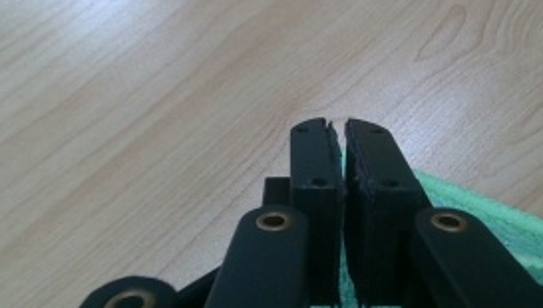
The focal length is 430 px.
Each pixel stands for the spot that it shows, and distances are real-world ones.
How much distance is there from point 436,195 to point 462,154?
0.063ft

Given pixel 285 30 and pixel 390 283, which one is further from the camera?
pixel 285 30

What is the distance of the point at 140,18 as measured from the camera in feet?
0.627

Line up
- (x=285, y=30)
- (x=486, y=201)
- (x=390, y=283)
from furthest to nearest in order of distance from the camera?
(x=285, y=30) → (x=486, y=201) → (x=390, y=283)

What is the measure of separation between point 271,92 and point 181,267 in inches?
2.84

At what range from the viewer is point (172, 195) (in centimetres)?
15.4

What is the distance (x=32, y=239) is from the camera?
152 millimetres

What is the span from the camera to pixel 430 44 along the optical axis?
17.2 centimetres

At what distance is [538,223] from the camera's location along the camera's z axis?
13.2 cm

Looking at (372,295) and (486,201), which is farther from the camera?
(486,201)

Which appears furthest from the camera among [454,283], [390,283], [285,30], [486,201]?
[285,30]

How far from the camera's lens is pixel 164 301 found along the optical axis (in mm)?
63

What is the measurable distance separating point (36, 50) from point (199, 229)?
10.9 cm

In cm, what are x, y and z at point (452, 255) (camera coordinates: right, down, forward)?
(2.9, 1.6, 6.7)

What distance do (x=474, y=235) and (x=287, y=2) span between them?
0.144 metres

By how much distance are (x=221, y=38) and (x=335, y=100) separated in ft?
0.182

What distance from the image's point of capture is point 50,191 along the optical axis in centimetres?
15.9

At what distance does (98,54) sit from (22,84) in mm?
31

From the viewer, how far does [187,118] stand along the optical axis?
0.167 m

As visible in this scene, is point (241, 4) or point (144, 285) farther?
point (241, 4)

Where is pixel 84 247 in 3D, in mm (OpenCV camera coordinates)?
(-62, 31, 149)

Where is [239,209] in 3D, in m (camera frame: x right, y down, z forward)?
(-0.011, 0.019, 0.149)

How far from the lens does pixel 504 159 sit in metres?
0.147
